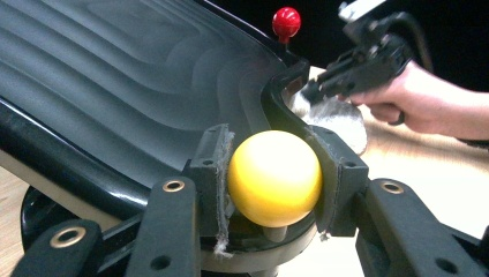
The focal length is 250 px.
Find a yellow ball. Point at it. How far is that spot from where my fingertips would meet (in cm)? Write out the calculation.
Where the fingertips would meet: pixel (267, 143), depth ≈ 11.2 cm
Yellow ball: pixel (275, 177), depth ≈ 8.3 cm
Ahead = object depth - fingertip depth = 8.3 - 11.2 = -2.9 cm
Right of the fingertips ≈ 0.0 cm
Down from the fingertips ≈ 1.1 cm
Distance = sqrt(ahead^2 + right^2 + down^2) = sqrt((-2.9)^2 + 0.0^2 + 1.1^2) = 3.1 cm
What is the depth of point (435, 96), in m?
0.282
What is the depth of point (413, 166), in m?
0.305
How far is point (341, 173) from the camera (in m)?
0.077
